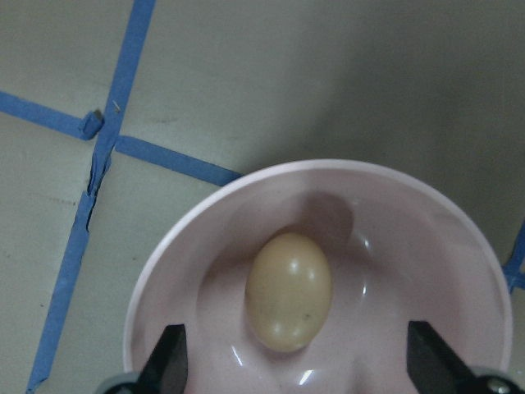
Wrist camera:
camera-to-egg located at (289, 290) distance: 17.0 cm
